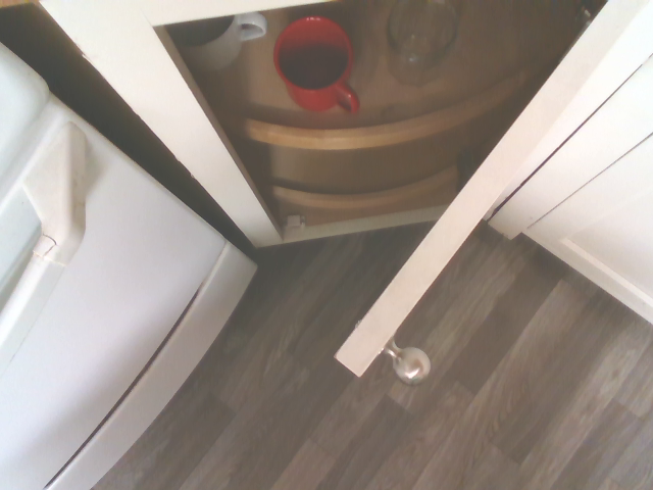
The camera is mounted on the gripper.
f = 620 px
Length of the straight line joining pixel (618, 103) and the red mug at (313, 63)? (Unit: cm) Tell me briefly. Just about 35.0 centimetres.
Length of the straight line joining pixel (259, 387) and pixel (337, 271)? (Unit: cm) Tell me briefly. Just about 25.9 centimetres.
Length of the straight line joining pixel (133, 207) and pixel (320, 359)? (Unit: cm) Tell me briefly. Just about 64.1 centimetres.
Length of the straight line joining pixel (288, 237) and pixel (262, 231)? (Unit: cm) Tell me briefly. Just about 11.9 centimetres.
